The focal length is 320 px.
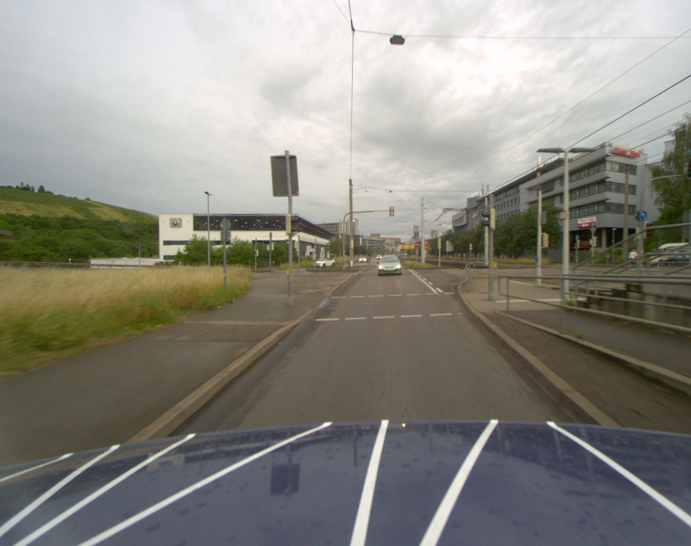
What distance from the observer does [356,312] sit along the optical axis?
9.62 m

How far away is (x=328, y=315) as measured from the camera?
9494 mm

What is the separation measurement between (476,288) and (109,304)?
38.8ft

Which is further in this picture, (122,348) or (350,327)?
(350,327)

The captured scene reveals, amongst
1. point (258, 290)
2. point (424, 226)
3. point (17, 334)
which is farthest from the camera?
point (424, 226)

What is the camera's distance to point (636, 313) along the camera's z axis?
17.3 feet

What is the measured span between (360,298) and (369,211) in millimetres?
22027

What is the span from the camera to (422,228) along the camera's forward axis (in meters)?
40.8

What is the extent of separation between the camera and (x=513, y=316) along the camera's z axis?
763cm

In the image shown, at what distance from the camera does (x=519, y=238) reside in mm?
52879

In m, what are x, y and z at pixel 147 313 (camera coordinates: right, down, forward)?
(-4.06, 0.84, 7.42)

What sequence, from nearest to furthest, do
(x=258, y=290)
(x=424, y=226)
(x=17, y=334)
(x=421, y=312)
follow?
(x=17, y=334)
(x=421, y=312)
(x=258, y=290)
(x=424, y=226)

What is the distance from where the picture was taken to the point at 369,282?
63.3 feet

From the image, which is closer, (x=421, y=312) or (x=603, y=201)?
(x=421, y=312)

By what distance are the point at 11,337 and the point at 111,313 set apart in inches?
55.2

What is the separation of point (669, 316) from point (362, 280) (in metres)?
17.2

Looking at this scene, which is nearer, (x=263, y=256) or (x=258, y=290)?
(x=258, y=290)

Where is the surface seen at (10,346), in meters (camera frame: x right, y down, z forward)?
(-4.51, 0.99, 5.11)

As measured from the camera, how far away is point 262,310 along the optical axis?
10.2 meters

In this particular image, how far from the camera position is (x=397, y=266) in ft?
79.7

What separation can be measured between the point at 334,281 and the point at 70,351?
1436cm

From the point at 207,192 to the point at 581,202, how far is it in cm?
6136

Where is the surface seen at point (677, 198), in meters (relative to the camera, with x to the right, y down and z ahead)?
(44.46, -9.88, 37.34)
